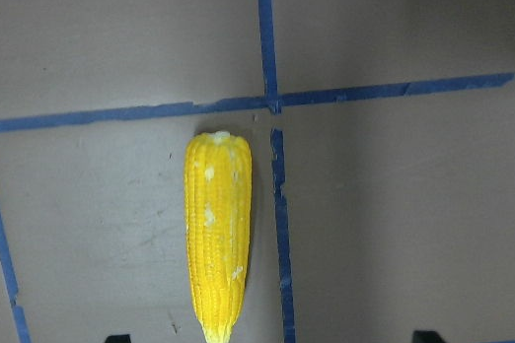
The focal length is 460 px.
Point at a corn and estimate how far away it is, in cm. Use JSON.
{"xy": [217, 164], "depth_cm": 31.8}
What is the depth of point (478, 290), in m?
0.40
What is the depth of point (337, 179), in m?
0.37
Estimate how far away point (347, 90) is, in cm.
35.0
